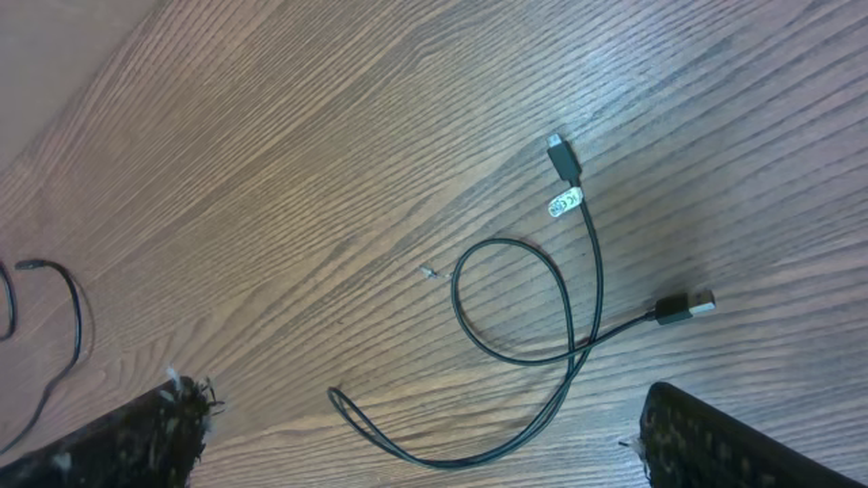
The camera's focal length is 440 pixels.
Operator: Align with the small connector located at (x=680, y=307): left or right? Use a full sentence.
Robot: The side of the gripper that the small connector located at (x=680, y=307) is on is the right.
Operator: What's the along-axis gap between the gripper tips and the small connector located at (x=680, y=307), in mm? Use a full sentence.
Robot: Ignoring sideways offset, the small connector located at (x=680, y=307) is ahead of the fingertips along the gripper's axis by 140 mm.
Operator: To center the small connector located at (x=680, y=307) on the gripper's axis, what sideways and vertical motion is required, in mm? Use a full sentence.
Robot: Move the gripper 141 mm to the right and 66 mm down.
